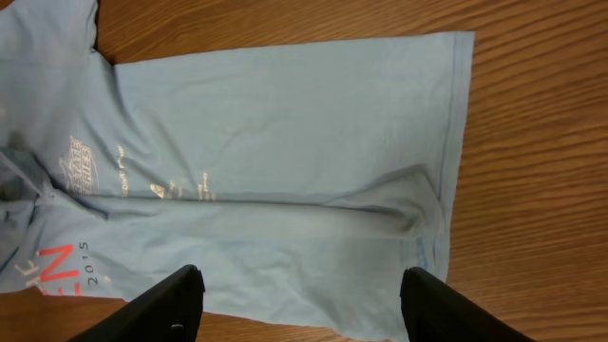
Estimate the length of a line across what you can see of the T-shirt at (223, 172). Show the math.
Real span ~ 30.3 cm
Edge pixels: (212, 311), (234, 49)
Apparent span = sqrt((234 - 212)**2 + (311 - 49)**2) = 263 px
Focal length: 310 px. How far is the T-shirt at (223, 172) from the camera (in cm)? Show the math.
Depth = focal length * real span / apparent span = 310 * 30.3 / 263 = 35.7 cm
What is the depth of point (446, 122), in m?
0.28
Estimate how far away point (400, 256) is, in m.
0.31
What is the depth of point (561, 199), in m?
0.27
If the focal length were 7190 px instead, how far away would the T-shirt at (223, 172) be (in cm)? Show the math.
Depth = focal length * real span / apparent span = 7190 * 30.3 / 263 = 828.4 cm
